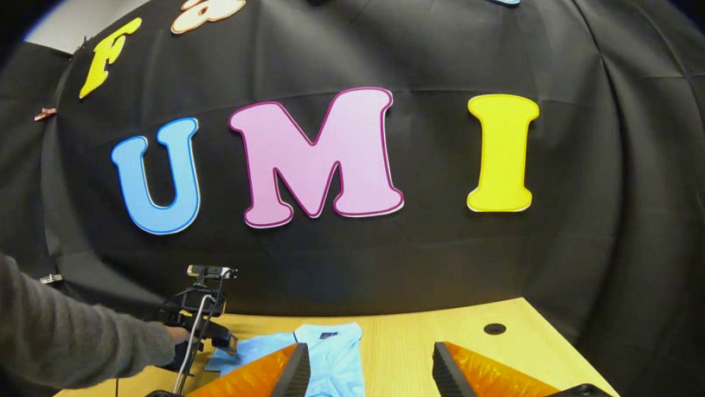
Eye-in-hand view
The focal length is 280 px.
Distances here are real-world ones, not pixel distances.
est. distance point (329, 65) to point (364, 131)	0.19 metres
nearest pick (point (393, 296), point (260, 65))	point (260, 65)
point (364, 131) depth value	0.56 metres
